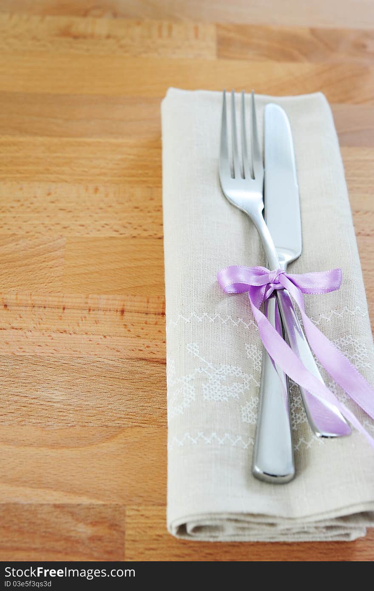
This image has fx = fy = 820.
**The knife handle located at (273, 417) is how far from the camera (inches)?**
approx. 15.1 in

**i need the depth for the fork tine located at (244, 140)
[inches]**
approx. 19.1 in

**the spot at pixel (88, 144) further than 40 in from cam**
no

**How far from the camera would you say the spot at pixel (75, 241) is (inches)?**
approx. 18.6 in

**What's the range from the camera to the spot at pixel (19, 274) (inches)?**
approx. 18.0 in

